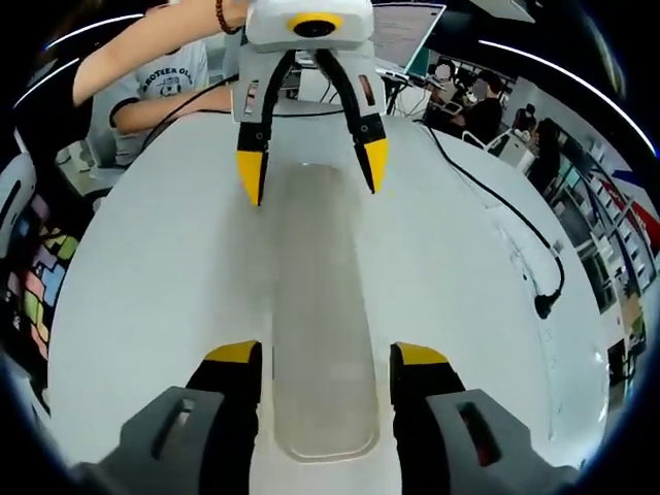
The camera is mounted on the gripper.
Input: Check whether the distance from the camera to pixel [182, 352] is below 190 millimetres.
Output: yes
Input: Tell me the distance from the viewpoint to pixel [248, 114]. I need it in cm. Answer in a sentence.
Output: Looking through the camera, pixel [248, 114] is about 12.9 centimetres away.
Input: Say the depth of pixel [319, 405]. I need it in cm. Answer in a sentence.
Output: In this image, the depth of pixel [319, 405] is roughly 10.5 centimetres.
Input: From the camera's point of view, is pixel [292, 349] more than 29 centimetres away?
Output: no
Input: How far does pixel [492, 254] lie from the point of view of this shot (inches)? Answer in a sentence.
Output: From the viewpoint of this photo, pixel [492, 254] is 8.8 inches away.
